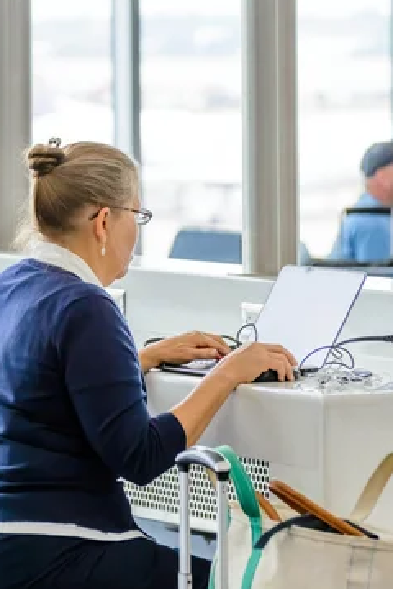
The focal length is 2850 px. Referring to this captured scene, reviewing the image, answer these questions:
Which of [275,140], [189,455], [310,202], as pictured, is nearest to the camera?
[189,455]

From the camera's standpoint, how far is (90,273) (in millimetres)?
4183

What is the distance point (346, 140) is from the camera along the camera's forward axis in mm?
14445

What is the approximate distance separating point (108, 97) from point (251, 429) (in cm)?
1005

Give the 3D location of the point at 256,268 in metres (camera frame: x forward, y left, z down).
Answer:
(6.13, -0.13, -0.06)

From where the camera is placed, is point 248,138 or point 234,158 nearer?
point 248,138

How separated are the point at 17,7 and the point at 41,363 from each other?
3366 mm

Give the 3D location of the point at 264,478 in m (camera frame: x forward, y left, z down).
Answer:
(4.50, -0.11, 0.29)

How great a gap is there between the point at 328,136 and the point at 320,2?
68 cm

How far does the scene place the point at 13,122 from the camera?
7257 mm

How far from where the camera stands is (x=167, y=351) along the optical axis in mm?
4448

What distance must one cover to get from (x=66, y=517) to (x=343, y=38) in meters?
10.6

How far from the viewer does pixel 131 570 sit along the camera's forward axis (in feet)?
13.0

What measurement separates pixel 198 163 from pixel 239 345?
31.8 feet

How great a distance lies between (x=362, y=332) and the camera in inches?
198

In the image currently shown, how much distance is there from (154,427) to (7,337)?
0.26 m

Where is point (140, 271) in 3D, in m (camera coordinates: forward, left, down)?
(5.98, 0.12, -0.05)

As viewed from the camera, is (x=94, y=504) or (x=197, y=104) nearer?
(x=94, y=504)

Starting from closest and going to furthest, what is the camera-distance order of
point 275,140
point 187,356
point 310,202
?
point 187,356 < point 275,140 < point 310,202

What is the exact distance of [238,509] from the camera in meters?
3.62

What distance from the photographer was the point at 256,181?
6187 millimetres

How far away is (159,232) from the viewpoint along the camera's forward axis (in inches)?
560
